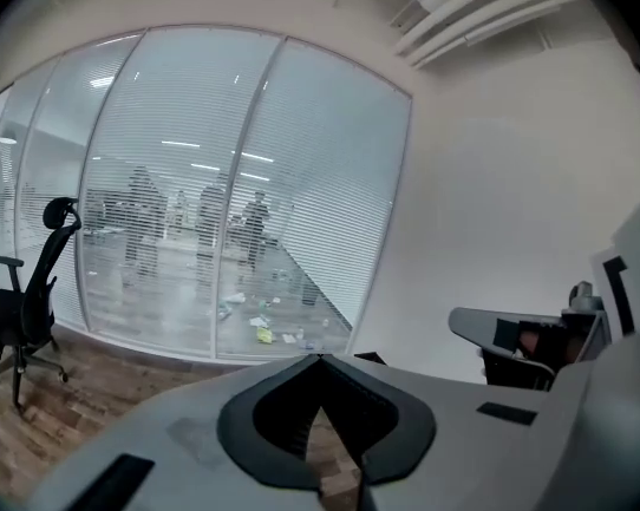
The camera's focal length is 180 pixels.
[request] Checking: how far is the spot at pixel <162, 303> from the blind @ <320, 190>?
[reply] Just about 121.5 centimetres.
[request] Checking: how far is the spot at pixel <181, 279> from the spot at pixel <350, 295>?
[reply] Just about 111.4 centimetres.
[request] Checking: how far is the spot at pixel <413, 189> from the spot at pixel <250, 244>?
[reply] Just about 121.7 centimetres.
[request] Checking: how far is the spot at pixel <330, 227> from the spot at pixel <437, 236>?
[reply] Just about 73.2 centimetres.
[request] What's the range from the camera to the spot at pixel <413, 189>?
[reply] Maybe 123.7 centimetres.
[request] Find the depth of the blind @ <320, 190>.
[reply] Close to 105.5 centimetres.
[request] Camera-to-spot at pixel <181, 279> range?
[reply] The spot at pixel <181, 279> sits about 88.6 centimetres away.
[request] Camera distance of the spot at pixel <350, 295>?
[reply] Its depth is about 125.8 centimetres.
